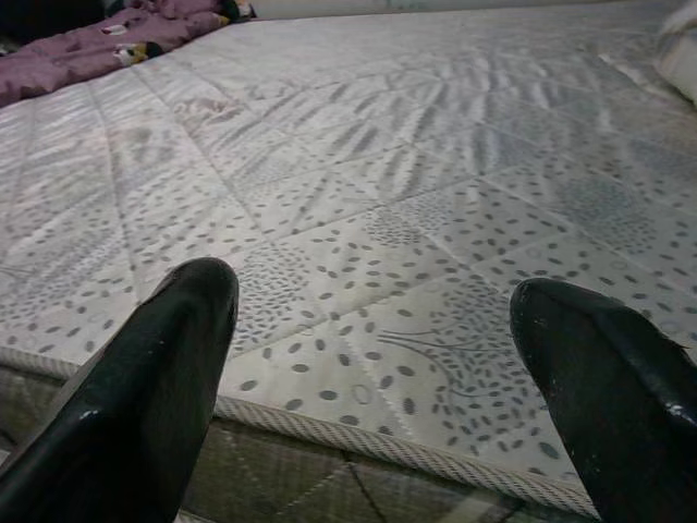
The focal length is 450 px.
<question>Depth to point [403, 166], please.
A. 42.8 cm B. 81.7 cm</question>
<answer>A</answer>
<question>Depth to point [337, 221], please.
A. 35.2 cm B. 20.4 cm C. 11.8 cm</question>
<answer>A</answer>
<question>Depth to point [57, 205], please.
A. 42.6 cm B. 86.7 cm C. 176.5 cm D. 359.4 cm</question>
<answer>A</answer>
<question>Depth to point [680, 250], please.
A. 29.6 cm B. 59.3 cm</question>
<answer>A</answer>
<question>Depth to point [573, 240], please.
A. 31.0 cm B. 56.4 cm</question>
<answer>A</answer>
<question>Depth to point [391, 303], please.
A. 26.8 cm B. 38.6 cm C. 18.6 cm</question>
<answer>A</answer>
